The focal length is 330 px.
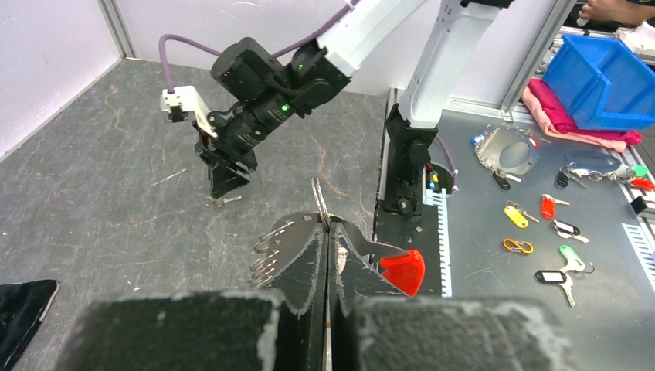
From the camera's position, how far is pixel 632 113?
30.41 inches

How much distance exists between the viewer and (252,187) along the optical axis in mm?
622

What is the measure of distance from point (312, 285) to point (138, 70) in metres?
0.96

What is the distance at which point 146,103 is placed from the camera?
76.0 cm

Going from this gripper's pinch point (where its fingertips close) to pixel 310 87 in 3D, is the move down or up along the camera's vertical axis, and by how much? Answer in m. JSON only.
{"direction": "up", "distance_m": 0.144}

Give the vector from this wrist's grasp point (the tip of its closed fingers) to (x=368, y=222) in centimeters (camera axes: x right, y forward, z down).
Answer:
(6.6, 44.2, 4.5)

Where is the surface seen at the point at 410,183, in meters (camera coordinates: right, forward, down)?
(0.147, 0.634, -0.005)

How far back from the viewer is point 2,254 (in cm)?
49.9

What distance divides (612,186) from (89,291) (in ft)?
3.20

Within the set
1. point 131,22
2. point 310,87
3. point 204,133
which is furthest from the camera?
point 131,22

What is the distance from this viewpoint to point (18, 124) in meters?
0.66

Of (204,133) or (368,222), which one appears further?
(368,222)

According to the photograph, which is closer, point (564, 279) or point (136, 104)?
point (564, 279)

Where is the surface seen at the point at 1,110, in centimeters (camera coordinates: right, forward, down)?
(-63.3, 63.4, -14.4)

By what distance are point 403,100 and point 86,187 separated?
57.8cm

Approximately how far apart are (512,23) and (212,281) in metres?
0.78

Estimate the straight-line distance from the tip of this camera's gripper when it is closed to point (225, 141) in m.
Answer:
0.35

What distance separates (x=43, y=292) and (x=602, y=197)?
979 mm

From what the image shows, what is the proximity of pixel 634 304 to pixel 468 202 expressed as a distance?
0.29 meters

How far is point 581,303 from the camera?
0.52 metres

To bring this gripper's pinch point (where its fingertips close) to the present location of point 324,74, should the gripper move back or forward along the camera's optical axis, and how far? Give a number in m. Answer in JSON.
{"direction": "forward", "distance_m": 0.275}

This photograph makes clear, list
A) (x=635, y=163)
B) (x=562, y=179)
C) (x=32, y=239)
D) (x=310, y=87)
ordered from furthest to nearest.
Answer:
(x=635, y=163) > (x=562, y=179) > (x=32, y=239) > (x=310, y=87)

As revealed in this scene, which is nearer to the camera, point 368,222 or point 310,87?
point 310,87

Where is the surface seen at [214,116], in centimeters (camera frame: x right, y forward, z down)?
(-16.7, 46.9, -9.9)

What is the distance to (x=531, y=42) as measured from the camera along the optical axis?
738 millimetres

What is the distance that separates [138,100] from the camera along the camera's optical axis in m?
0.76

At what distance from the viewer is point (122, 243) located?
1.729ft
